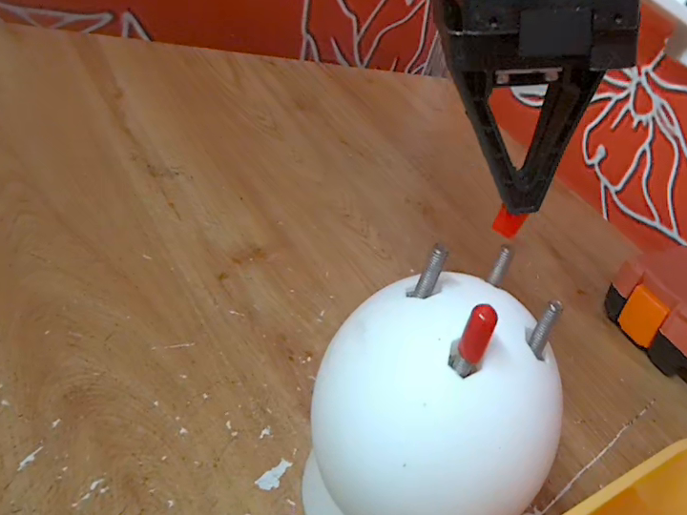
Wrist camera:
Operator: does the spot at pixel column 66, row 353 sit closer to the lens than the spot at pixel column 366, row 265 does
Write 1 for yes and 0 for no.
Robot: 1
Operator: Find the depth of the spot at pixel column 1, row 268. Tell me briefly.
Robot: Roughly 41.6 centimetres.
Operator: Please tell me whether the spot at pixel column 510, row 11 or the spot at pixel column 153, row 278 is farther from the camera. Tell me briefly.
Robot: Farther: the spot at pixel column 153, row 278
